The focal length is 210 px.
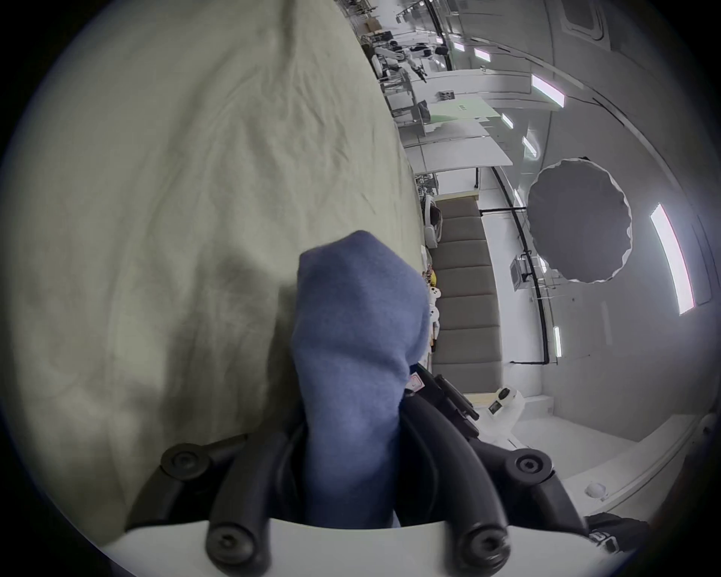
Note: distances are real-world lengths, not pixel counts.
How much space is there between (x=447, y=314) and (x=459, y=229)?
1.611 feet

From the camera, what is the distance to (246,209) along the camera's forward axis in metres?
0.103

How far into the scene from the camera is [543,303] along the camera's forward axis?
15.736ft

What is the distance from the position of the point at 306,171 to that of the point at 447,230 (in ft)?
3.652

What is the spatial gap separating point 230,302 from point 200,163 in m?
0.072

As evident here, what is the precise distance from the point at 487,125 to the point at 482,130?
3.852 m

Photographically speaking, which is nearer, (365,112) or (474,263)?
(365,112)

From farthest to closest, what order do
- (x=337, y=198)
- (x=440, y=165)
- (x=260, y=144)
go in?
1. (x=440, y=165)
2. (x=337, y=198)
3. (x=260, y=144)

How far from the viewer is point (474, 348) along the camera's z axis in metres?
0.856

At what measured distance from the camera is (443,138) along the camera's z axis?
2.766 m

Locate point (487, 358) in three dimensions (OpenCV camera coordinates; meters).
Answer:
(0.569, 0.309, 0.812)

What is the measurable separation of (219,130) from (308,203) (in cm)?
9.1

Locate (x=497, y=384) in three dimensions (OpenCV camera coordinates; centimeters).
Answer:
(59.4, 41.1, 74.5)

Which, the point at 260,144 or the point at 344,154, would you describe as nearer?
the point at 260,144

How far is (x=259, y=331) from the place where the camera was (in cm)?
10.7

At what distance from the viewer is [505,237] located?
5.858m

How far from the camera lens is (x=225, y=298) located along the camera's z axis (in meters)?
0.089

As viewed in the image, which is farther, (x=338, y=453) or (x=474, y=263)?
(x=474, y=263)

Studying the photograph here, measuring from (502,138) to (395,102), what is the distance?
431.6 centimetres

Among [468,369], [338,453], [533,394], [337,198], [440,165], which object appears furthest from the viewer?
[533,394]

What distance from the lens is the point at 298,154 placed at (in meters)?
0.149

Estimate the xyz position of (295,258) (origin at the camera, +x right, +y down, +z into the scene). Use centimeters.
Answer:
(-4.5, -2.1, 14.2)

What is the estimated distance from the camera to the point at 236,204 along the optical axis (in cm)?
9.7
